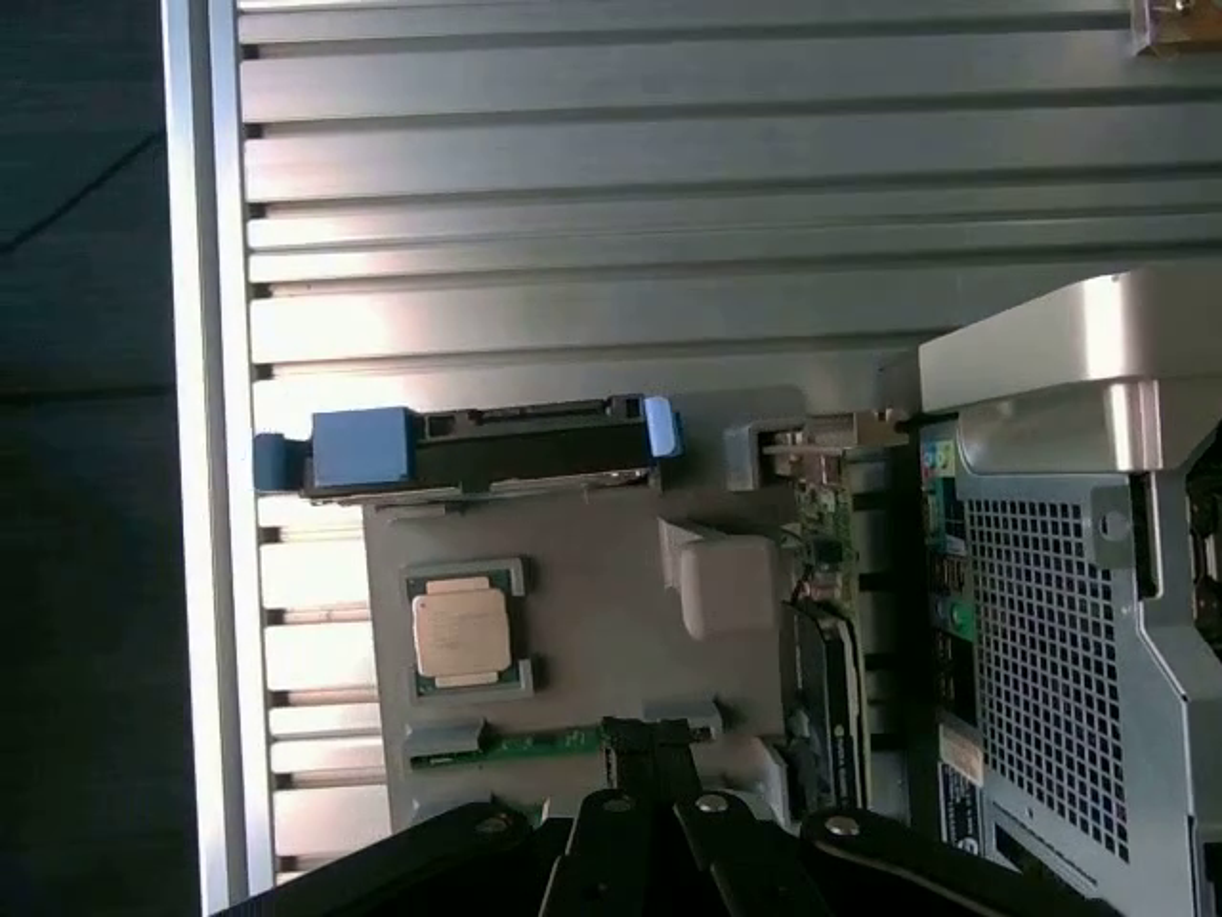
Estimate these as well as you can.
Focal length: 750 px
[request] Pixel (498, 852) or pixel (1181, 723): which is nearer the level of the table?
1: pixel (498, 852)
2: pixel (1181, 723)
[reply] 2
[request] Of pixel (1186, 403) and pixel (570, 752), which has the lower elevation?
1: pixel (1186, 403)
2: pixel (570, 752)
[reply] 2
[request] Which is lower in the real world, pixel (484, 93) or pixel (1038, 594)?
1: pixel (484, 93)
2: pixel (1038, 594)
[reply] 1
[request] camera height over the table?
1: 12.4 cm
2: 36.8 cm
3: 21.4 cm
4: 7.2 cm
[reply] 2
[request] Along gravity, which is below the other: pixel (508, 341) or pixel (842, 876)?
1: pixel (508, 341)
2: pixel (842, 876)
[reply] 1
